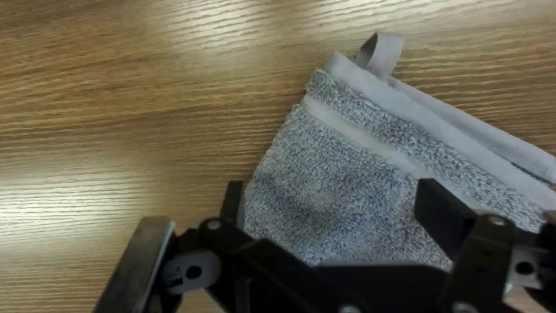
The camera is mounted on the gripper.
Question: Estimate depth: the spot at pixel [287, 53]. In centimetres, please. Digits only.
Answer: 22.3

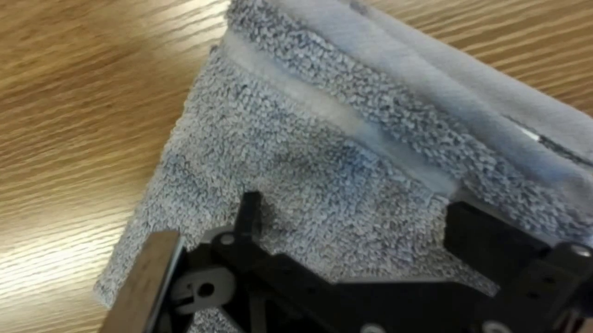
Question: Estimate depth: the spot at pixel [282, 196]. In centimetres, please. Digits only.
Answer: 16.1

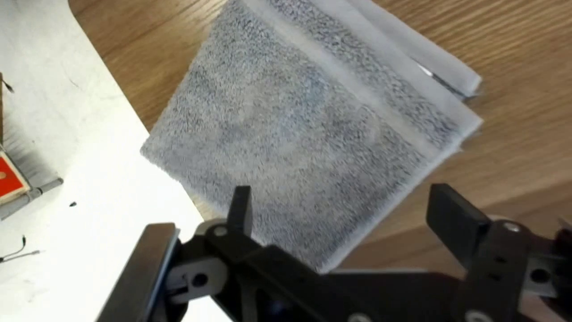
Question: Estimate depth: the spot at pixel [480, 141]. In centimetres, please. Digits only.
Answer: 23.2

